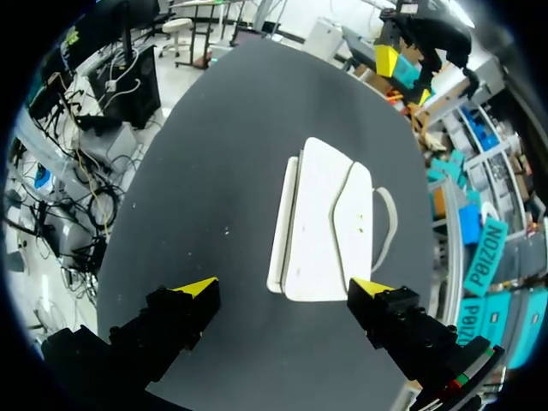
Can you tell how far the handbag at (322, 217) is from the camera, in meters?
0.203
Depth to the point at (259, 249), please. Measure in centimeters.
22.5
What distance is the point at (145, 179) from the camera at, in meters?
0.191
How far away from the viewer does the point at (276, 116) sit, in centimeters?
29.5
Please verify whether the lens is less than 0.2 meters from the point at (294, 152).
Nope.
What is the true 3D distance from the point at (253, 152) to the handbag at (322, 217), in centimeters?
14.1
